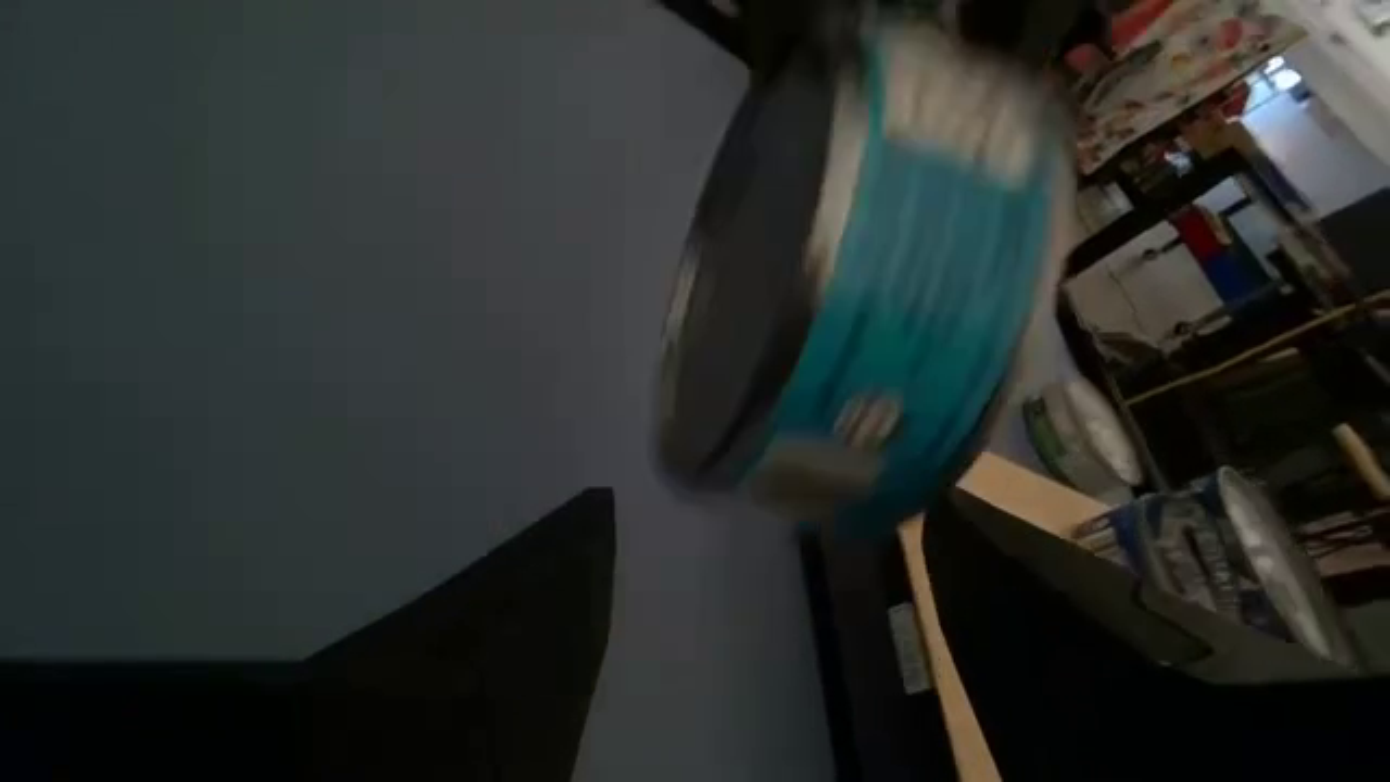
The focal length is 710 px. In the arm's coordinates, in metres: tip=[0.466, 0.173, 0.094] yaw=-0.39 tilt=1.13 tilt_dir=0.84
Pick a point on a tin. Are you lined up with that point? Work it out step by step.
Tin: at (872, 259)
Where the gripper would land, going straight down: (768, 516)
Gap right in the image ≈ -0.021 m (measured in the arm's xy plane; from this camera angle, the point appears right of the landing spot)
Gap up in the image ≈ 0.006 m
Image right, in the arm's axes = (cos(yaw), sin(yaw)) = (cos(-0.39), sin(-0.39)) = (0.925, -0.380)
Image up, in the arm's axes = (-sin(yaw), cos(yaw)) = (0.380, 0.925)
Move = gap right · image right + gap up · image up = -0.021 · (0.925, -0.380) + 0.006 · (0.380, 0.925) = (-0.017, 0.014) m
New position = tip + move = (0.466, 0.173) + (-0.017, 0.014) = (0.449, 0.187) m
Length of the move = √((-0.017)² + 0.014²) = 0.022 m
Lined up (within 0.02 m)? 0.022 ≥ 0.02, so no
